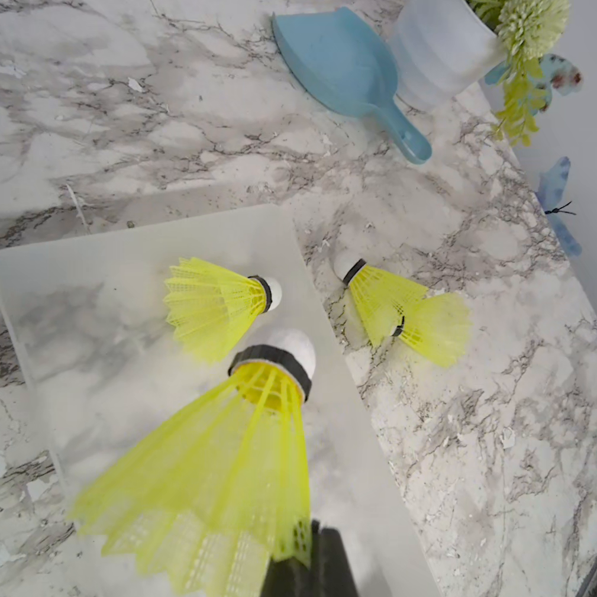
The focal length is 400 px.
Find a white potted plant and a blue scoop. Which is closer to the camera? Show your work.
White potted plant: at (486, 12), depth ≈ 38.6 cm
Blue scoop: at (336, 54), depth ≈ 43.4 cm
Comparison: 38.6 < 43.4
Closer to the camera: white potted plant
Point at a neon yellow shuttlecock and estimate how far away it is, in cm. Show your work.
Position in the image: (218, 301)
Endpoints: (203, 360), (228, 270)
Size in pixels = sqrt((228 - 203)^2 + (360 - 270)^2) = 93 px
Physical size ≈ 5.7 cm
Distance from the camera = focal length * physical size / size in pixels = 400 * 5.7 / 93 = 24.5 cm
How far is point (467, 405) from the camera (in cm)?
39.2
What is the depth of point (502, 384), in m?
0.42
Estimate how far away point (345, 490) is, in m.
0.30
